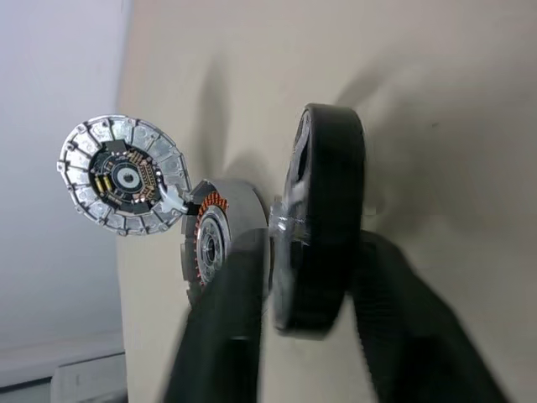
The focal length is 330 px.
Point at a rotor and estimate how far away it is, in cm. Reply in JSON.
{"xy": [323, 211], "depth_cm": 7.3}
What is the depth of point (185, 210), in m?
0.24
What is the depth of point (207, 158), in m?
0.30
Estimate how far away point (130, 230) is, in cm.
25.0
